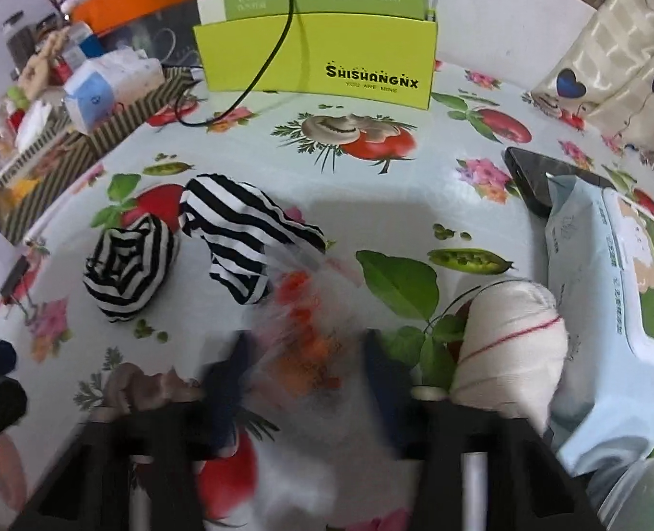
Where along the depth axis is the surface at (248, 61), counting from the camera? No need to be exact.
10 inches
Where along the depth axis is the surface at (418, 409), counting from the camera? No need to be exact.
3 inches
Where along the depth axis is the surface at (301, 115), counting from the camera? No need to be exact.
10 inches
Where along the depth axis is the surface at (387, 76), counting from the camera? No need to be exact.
9 inches
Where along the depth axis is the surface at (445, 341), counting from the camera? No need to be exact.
5 inches
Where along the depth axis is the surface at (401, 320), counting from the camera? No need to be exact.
6 inches
